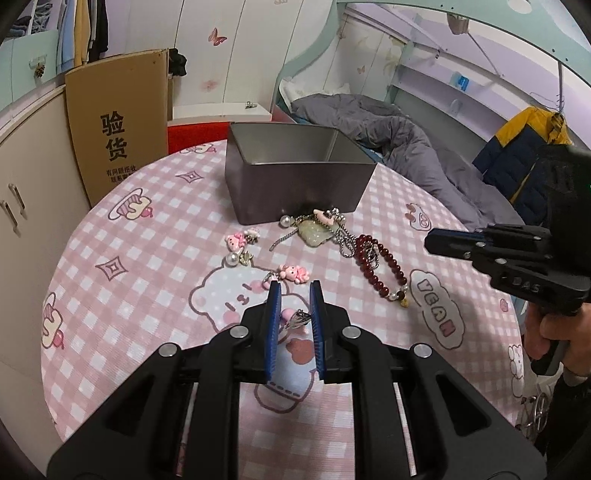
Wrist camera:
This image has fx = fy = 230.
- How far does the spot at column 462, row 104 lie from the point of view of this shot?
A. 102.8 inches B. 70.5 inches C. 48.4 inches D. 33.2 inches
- C
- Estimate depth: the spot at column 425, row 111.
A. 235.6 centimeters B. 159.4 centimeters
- B
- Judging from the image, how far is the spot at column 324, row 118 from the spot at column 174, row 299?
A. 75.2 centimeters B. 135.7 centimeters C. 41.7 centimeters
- B
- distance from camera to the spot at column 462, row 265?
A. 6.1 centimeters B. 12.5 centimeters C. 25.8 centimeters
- C
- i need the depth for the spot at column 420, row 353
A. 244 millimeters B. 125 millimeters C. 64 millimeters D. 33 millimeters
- C
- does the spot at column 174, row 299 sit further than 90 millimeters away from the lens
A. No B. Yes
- B
